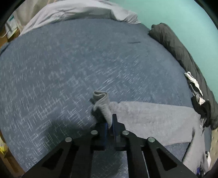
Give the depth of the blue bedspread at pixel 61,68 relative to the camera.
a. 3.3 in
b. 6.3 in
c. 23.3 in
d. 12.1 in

b

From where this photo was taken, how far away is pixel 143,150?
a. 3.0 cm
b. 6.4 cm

b

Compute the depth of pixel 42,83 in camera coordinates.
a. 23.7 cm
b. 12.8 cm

b

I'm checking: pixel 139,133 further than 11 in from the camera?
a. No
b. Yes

a

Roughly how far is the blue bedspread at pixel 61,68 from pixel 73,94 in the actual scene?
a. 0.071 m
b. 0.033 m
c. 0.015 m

a

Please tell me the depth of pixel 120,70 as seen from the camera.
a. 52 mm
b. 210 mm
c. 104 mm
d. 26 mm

b

